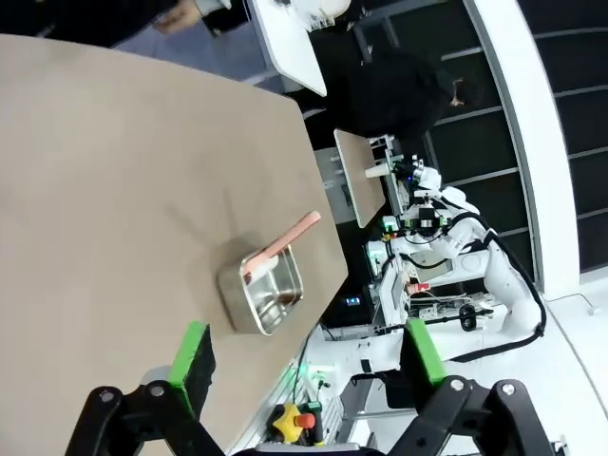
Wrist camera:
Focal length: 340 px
Taking the spot at [64, 406] as the reference, the spot at [201, 232] is farther away by 26.5 cm.
Measured from the camera, the spot at [548, 215] is 346.3 cm away.
For the spot at [588, 313] versus the spot at [413, 326], the deeper object is the spot at [588, 313].
